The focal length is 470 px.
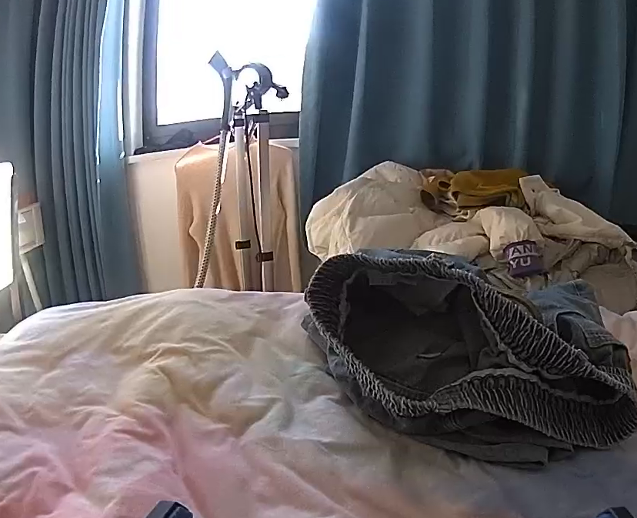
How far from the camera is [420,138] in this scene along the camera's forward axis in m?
1.496

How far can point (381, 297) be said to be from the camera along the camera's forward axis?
0.484 meters

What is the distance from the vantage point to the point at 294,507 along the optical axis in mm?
309

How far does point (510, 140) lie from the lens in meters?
1.480

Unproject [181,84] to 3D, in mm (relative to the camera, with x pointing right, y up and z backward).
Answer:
(-538, 694, -1696)

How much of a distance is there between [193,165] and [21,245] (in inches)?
26.79

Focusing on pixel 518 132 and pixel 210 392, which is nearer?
pixel 210 392

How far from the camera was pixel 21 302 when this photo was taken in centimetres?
123.7

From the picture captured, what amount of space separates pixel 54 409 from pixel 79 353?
10.0cm

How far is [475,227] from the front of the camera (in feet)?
3.765

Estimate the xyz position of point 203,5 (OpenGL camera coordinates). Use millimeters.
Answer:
(-465, 998, -1606)

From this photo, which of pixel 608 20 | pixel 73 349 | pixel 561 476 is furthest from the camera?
pixel 608 20

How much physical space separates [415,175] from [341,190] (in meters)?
0.304

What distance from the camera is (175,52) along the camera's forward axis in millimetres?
1662

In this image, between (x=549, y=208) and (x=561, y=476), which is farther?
(x=549, y=208)

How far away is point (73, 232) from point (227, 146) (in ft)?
2.333

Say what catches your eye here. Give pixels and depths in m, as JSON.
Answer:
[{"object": "pastel duvet", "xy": [265, 462], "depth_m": 0.354}]

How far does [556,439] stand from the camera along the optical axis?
1.118 feet
